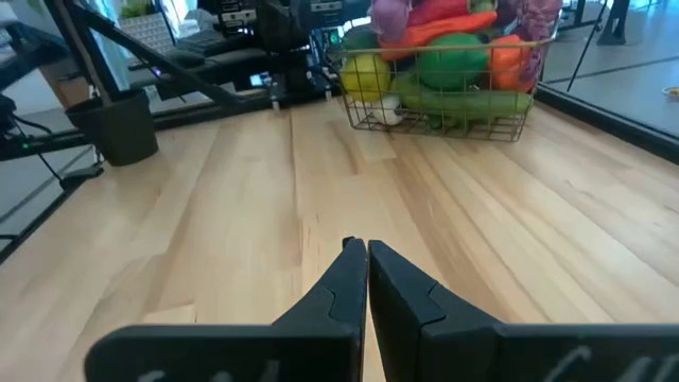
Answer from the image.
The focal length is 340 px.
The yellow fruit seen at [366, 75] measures 6.9 centimetres across.
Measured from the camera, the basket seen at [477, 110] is 43.0 centimetres away.
